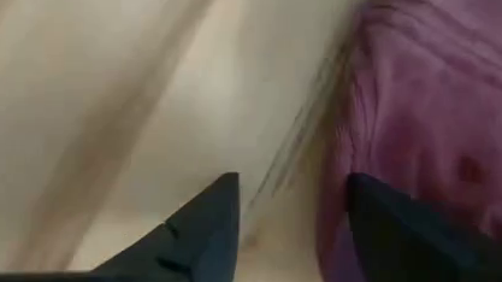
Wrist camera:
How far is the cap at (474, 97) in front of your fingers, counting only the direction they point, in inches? 0.8 inches ahead.
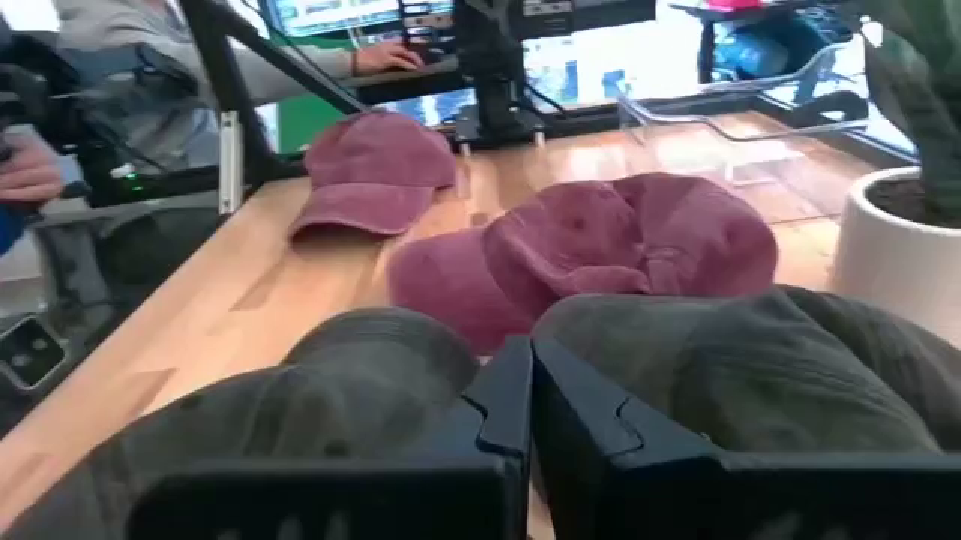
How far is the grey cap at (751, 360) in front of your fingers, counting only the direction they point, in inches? 2.5 inches ahead.
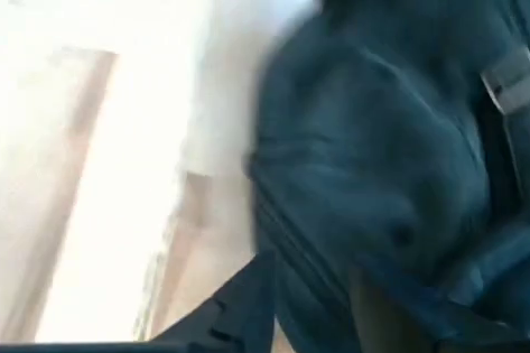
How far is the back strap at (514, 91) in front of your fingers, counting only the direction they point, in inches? 3.1 inches ahead.
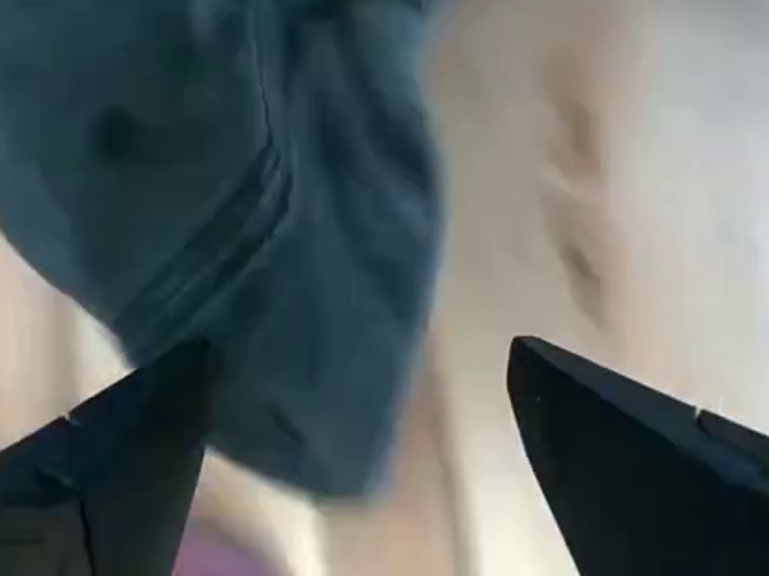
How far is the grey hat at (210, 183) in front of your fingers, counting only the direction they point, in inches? 1.1 inches ahead.
